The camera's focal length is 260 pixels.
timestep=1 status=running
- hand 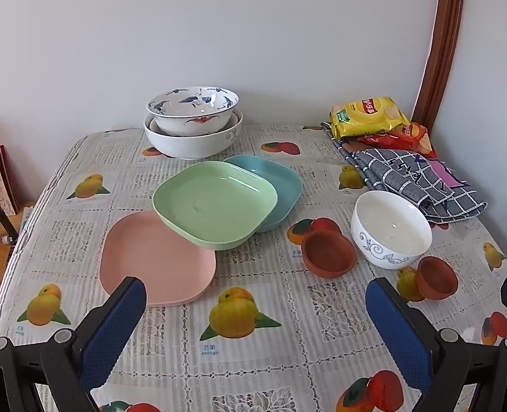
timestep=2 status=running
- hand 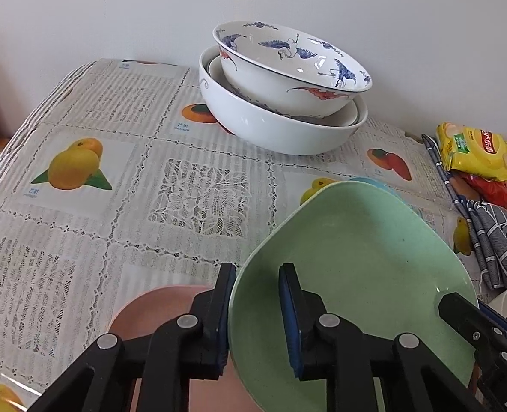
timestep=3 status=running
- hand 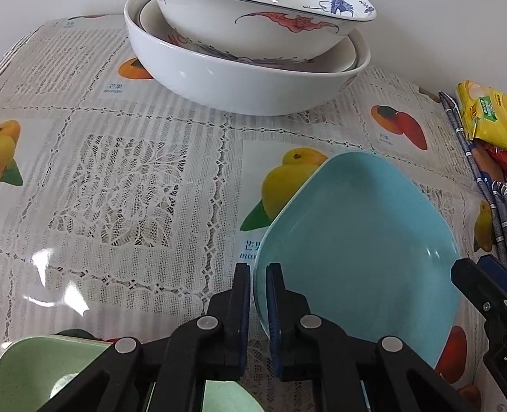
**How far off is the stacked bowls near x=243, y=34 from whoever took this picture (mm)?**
125 millimetres

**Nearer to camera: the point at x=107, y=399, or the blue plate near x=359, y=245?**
the point at x=107, y=399

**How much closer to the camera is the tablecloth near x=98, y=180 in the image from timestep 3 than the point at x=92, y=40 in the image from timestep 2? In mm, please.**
152 millimetres

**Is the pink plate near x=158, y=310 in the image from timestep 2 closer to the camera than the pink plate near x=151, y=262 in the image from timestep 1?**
yes

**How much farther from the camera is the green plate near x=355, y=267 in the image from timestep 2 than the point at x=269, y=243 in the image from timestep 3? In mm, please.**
22 millimetres

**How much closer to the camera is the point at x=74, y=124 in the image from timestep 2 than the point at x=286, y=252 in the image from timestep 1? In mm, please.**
113 millimetres

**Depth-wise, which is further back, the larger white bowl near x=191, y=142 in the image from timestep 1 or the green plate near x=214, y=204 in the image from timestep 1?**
the larger white bowl

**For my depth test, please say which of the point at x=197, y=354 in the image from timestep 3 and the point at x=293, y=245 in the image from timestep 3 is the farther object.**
the point at x=293, y=245 in the image from timestep 3

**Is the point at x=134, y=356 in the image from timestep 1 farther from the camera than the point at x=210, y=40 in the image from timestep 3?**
yes

